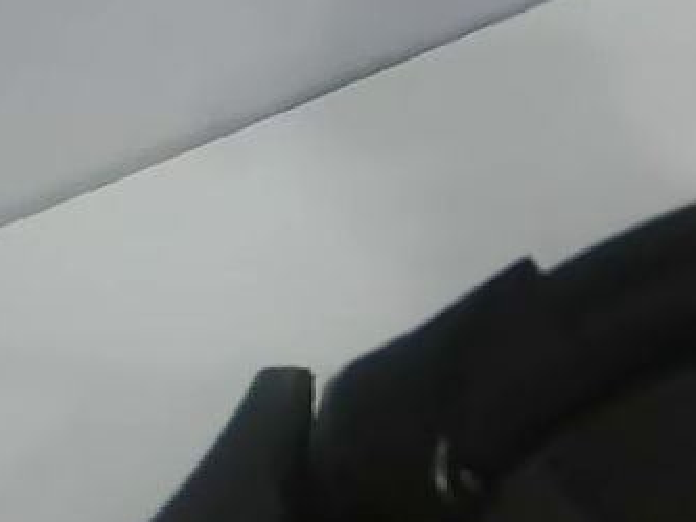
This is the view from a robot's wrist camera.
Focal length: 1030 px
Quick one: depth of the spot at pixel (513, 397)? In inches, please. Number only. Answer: 3
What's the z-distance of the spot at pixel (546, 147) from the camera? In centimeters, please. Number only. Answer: 36
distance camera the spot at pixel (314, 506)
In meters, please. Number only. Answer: 0.09
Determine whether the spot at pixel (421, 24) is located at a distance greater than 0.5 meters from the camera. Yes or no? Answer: No
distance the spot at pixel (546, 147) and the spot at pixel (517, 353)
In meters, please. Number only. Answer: 0.29
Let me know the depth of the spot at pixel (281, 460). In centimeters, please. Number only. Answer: 9
